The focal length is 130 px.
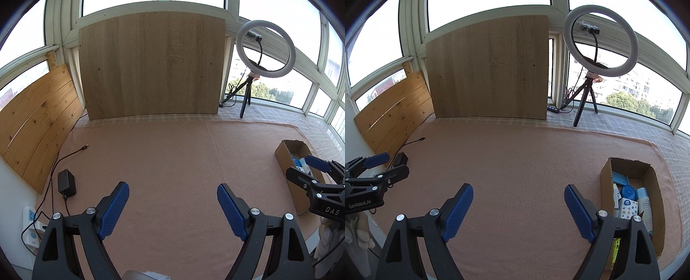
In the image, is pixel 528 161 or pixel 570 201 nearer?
pixel 570 201

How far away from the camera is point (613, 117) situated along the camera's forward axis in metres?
0.513

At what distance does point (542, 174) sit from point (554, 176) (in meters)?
0.029

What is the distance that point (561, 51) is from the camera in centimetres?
37.6

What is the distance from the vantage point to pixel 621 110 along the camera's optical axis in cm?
52.4

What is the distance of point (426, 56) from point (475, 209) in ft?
2.258

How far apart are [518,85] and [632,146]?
0.492 m

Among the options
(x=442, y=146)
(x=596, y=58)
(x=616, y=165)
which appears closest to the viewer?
(x=616, y=165)

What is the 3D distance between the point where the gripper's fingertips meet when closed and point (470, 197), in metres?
0.049

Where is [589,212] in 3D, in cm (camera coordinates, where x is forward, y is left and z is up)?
(6.9, -4.5, -4.0)

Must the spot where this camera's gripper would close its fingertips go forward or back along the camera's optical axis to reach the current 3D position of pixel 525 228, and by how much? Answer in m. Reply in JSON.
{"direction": "forward", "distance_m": 0.109}

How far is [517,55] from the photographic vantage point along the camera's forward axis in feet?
1.238

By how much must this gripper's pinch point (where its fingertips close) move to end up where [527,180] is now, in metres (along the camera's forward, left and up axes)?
(0.190, -0.022, -0.040)

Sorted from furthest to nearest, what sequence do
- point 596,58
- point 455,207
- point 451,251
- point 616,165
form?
point 596,58 → point 616,165 → point 451,251 → point 455,207

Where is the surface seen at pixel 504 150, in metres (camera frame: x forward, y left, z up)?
(0.397, 0.039, -0.003)

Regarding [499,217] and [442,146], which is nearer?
[499,217]

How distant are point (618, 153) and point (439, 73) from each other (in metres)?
0.782

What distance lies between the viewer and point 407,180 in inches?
12.85

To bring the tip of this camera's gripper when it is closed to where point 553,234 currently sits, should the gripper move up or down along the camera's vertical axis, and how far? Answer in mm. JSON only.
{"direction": "down", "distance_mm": 135}

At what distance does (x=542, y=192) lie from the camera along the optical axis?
0.964 feet

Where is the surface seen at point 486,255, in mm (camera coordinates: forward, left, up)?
(196, 63, -210)

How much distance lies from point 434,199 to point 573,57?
0.693m

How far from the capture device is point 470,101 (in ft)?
1.674

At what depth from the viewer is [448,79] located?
46.6 cm

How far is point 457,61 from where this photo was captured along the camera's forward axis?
0.415 m

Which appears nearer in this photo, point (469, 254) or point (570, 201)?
point (570, 201)

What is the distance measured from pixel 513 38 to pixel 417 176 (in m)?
0.565
